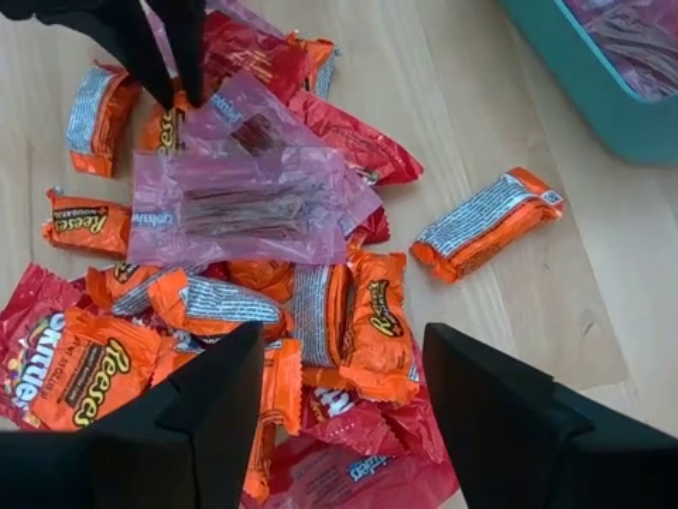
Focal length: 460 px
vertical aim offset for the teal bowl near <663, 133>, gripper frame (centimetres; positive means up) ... 3.7
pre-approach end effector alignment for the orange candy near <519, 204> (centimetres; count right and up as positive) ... (9.6, 0.2)
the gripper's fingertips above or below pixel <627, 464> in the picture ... above
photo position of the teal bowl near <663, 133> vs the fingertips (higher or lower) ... higher
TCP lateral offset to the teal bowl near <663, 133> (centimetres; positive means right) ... 14.8
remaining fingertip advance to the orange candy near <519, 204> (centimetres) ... 12.5
